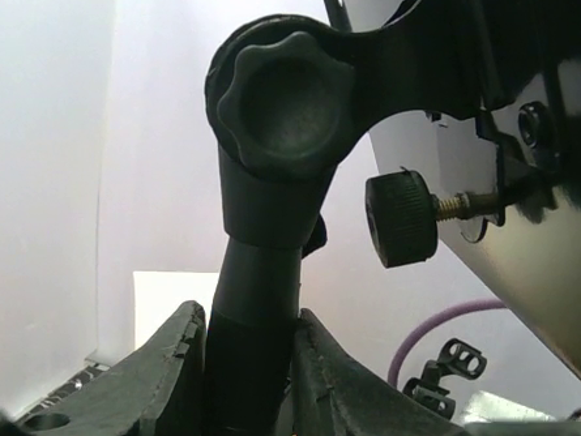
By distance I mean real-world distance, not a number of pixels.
### Next, the distance between the spot at pixel column 354, row 420 and the spot at pixel column 252, row 216. Answer in a sentence.
Going straight from the spot at pixel column 354, row 420 to the spot at pixel column 252, row 216 covers 2.3 in.

### distance from camera to the spot at pixel column 22, row 341? Answer in a sentence.
The range from the camera to the spot at pixel column 22, row 341 is 30.7 in.

### how far away is the spot at pixel column 332, row 313 from the camera in this shot
Answer in a sentence.
Looking through the camera, the spot at pixel column 332, row 313 is about 33.5 in away.

